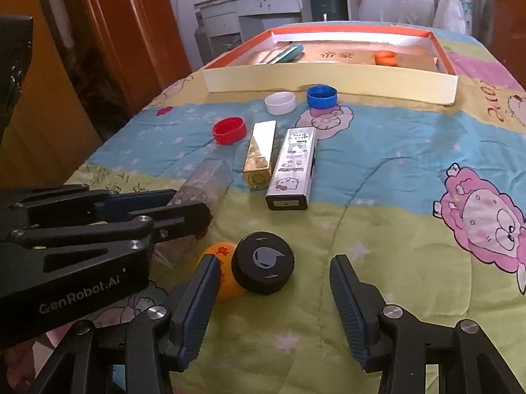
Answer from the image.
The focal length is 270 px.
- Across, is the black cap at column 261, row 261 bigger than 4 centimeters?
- No.
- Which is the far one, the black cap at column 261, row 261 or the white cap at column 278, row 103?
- The white cap.
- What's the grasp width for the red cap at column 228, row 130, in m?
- 0.029 meters.
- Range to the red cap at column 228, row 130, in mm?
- 236 millimeters.
